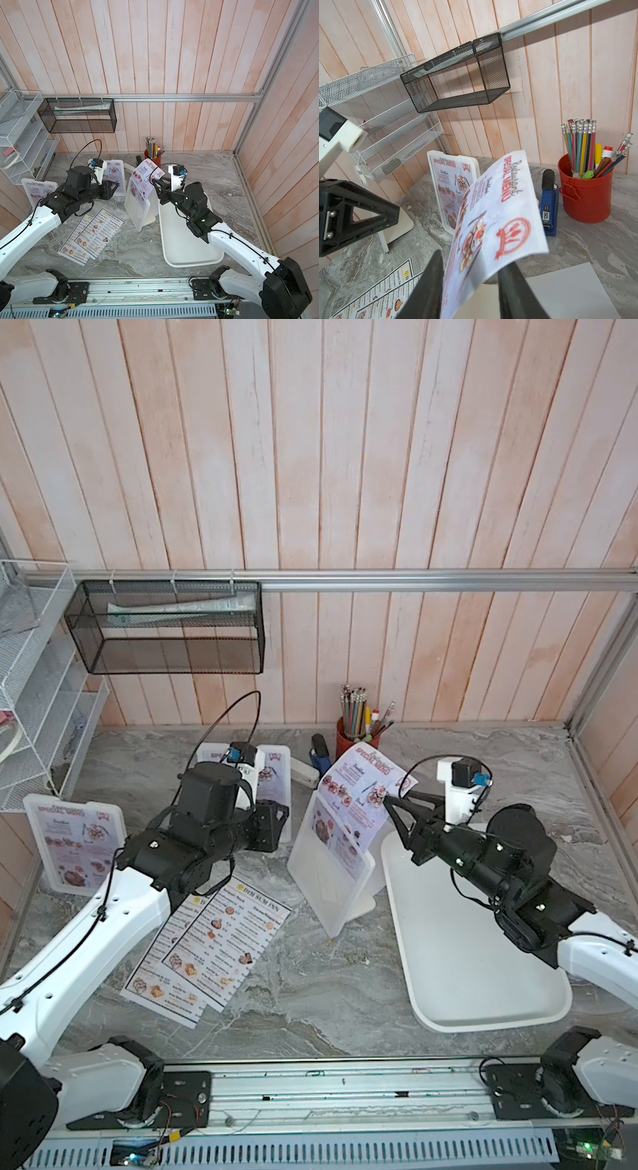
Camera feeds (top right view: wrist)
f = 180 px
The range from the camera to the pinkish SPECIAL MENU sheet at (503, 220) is 9.3 centimeters.
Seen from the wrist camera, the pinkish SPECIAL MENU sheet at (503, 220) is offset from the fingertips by 1.6 centimeters right.
